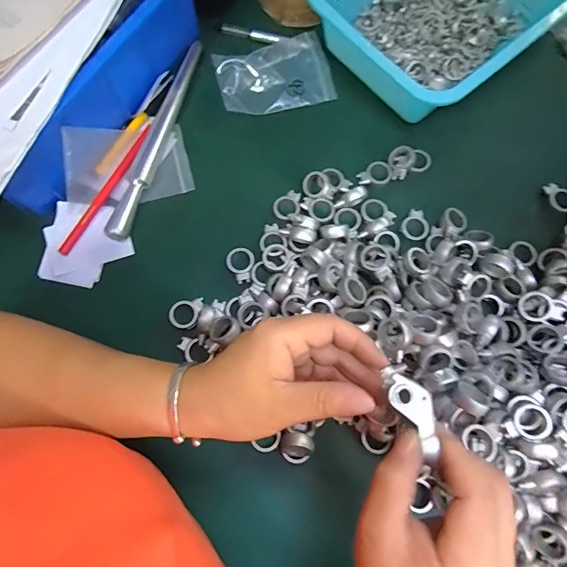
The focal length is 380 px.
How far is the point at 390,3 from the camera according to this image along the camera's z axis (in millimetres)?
427

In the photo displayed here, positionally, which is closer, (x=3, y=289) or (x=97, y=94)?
(x=97, y=94)

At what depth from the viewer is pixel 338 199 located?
377 mm

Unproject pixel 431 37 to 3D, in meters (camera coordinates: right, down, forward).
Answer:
(0.162, -0.270, 0.421)

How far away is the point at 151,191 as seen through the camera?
0.39 meters

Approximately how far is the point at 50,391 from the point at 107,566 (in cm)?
10.8

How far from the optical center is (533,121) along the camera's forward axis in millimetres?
427

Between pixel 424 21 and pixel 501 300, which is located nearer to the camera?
pixel 501 300

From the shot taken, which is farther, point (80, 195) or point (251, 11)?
point (251, 11)

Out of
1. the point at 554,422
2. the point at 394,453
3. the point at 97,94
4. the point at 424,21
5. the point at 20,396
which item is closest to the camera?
the point at 394,453

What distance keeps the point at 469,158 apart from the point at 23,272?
478 millimetres

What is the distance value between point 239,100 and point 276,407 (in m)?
0.33

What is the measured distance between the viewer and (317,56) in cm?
42.2

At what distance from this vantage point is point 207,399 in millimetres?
223

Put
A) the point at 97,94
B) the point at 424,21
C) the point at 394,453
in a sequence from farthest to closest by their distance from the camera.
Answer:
the point at 424,21
the point at 97,94
the point at 394,453

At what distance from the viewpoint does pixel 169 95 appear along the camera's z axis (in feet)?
1.31

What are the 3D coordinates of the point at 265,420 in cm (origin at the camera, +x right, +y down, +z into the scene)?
(-1.1, 8.0, 22.3)

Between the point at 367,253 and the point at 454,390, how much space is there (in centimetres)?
13.7

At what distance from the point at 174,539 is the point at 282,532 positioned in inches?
4.85

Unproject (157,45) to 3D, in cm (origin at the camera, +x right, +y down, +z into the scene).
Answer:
(-12.5, -23.7, 38.3)

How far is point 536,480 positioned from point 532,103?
15.33 inches

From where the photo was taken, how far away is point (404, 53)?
41.7 centimetres

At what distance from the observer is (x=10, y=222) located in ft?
1.27
